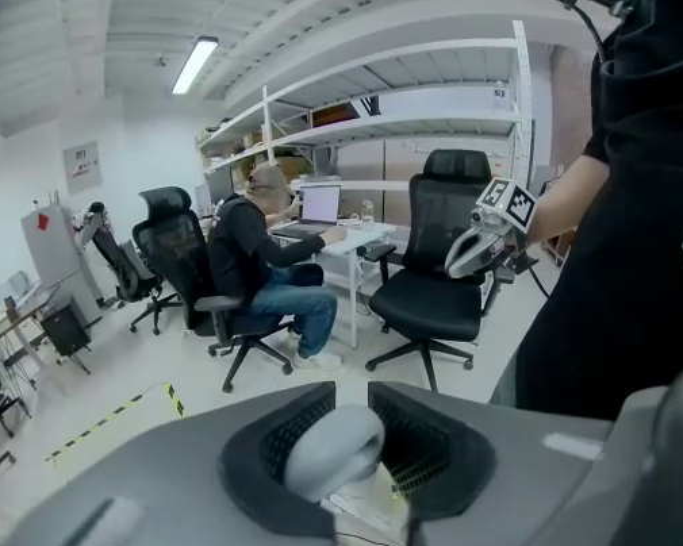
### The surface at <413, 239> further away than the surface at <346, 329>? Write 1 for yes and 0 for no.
0

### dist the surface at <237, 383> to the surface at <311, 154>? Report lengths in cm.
~235.5cm

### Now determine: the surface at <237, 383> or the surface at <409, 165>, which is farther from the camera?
the surface at <409, 165>

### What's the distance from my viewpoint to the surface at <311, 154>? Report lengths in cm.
~219.8cm

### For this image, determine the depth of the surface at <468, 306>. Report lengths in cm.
~84.5cm

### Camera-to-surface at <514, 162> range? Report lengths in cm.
~112.3cm

